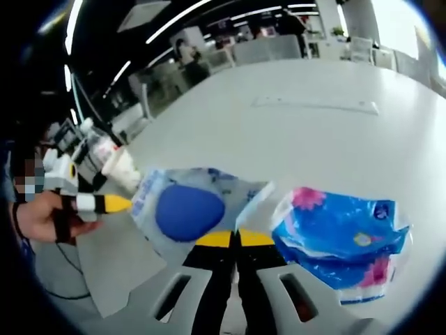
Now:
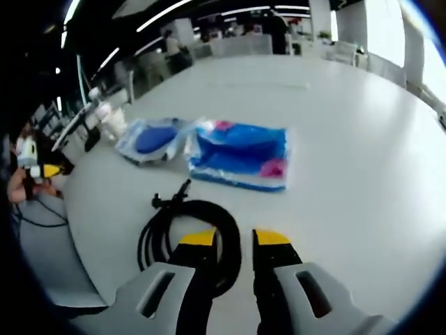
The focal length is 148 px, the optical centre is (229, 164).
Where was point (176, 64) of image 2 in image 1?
[192, 73]
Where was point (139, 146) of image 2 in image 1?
[161, 221]
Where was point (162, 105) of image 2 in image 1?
[186, 134]
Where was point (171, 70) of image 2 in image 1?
[187, 80]
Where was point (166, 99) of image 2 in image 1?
[189, 123]
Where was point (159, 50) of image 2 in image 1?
[171, 60]
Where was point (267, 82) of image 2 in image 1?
[326, 101]
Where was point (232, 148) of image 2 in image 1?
[336, 259]
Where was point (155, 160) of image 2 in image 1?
hidden
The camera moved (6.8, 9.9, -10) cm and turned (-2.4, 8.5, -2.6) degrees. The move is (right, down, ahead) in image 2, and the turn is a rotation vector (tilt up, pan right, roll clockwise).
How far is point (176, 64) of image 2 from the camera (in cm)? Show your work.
Match in image 1: (192, 73)
Lens distortion: too large to triangulate
Depth by eye ≈ 273.2 cm
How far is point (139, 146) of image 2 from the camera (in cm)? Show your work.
Match in image 1: (161, 221)
Lens distortion: too large to triangulate
Depth by eye ≈ 25.6 cm
